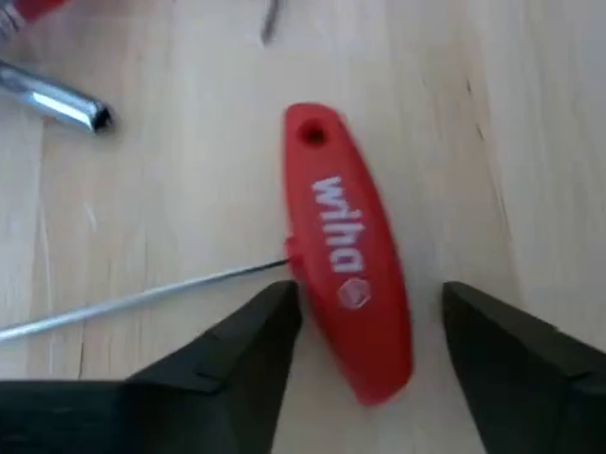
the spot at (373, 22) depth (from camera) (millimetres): 112
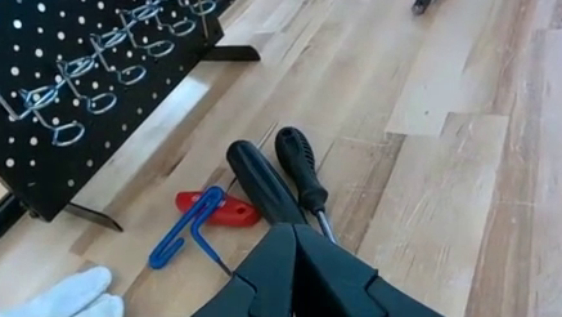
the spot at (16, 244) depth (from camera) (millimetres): 379
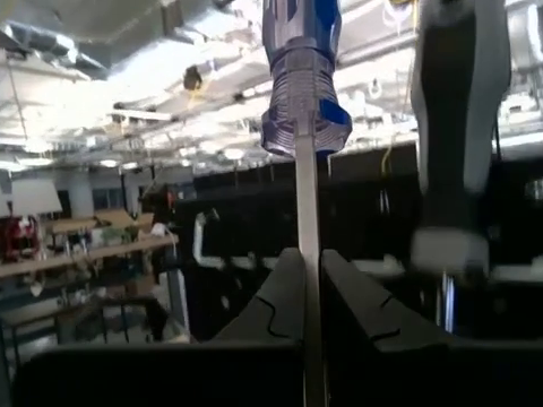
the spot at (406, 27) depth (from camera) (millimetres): 3340
